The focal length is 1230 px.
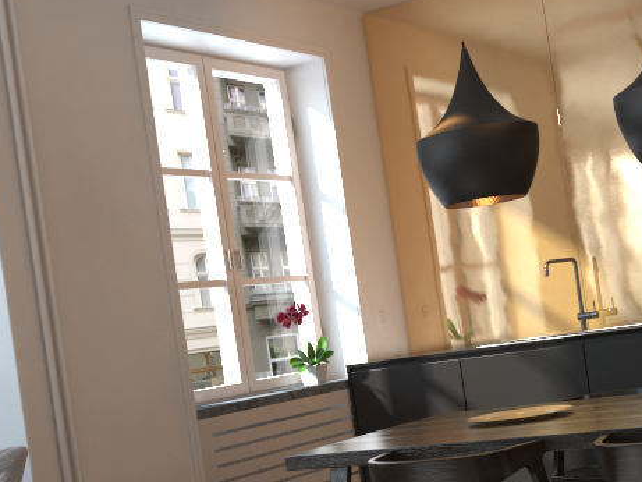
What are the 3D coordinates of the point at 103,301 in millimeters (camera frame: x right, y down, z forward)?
(-856, 241, 4872)

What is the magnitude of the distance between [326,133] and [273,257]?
47086 mm

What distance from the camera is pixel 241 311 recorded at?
599cm

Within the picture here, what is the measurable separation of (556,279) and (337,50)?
169cm

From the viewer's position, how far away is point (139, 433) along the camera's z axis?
4913 millimetres

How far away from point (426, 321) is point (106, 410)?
2.43 metres

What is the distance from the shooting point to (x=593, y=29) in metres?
6.21

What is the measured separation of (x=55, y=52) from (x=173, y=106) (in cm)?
4794

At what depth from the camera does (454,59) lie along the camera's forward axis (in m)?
6.64

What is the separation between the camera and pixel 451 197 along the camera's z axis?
404cm

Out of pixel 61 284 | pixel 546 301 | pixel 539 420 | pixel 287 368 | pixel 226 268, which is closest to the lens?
pixel 539 420

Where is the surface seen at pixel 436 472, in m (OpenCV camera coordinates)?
(0.31, 0.62, 3.27)

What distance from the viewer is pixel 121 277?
4985mm

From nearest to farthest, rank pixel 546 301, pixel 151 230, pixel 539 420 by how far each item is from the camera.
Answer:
pixel 539 420, pixel 151 230, pixel 546 301

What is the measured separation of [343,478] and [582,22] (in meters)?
3.26

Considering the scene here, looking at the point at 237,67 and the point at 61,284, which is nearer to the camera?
the point at 61,284

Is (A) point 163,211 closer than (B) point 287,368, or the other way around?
(A) point 163,211

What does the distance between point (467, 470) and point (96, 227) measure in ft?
7.22

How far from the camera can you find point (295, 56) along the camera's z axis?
6.41 metres

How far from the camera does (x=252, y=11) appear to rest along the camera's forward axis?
607 centimetres

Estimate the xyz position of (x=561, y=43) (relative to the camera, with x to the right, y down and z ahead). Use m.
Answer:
(1.22, -0.99, 6.31)

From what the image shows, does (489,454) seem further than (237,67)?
No

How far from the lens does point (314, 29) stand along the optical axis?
21.4 ft
